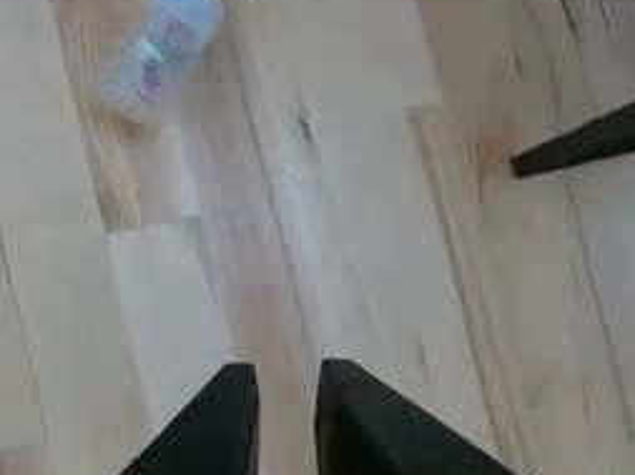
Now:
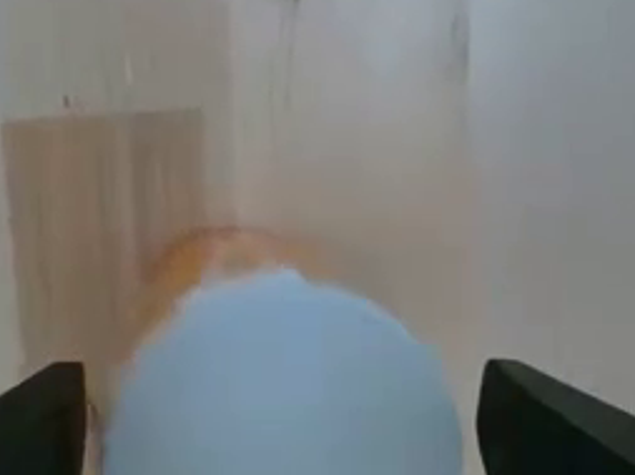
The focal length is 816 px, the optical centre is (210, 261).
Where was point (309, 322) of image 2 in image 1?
out of view
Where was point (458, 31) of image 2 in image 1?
out of view
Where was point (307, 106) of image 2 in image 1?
out of view
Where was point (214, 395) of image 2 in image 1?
out of view
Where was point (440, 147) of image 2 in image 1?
out of view
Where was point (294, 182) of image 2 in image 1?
out of view
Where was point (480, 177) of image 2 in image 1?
out of view
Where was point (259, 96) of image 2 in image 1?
out of view
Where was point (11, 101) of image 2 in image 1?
out of view
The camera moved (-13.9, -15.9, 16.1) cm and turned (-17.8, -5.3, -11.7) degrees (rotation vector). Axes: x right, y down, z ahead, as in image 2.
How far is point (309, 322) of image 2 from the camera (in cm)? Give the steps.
In image 1: out of view, so can't triangulate
Depth by eye ≈ 9.5 cm
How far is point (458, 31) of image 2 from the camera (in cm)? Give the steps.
In image 1: out of view, so can't triangulate
Depth by eye ≈ 15.4 cm
